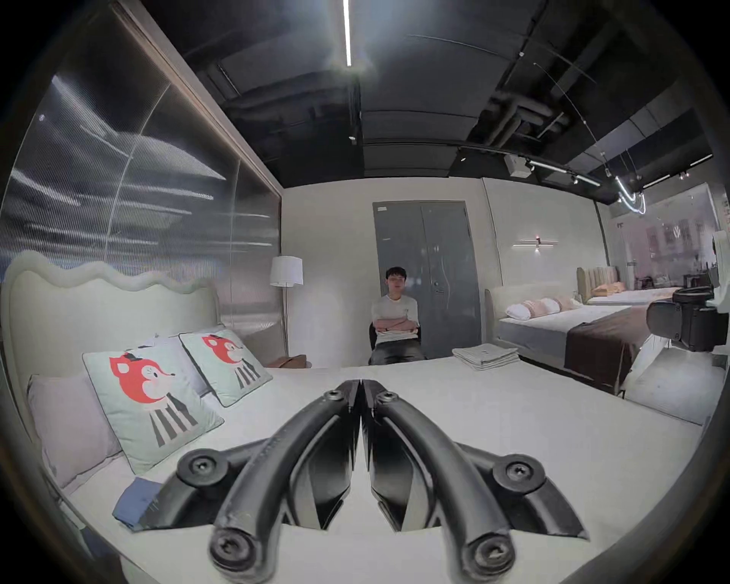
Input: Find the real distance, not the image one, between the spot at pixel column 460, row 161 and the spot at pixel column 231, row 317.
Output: 3917 mm.
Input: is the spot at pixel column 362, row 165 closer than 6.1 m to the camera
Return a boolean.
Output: True
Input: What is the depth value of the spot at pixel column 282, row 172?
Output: 3012 mm.
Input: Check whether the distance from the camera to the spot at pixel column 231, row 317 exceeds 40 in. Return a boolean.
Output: True
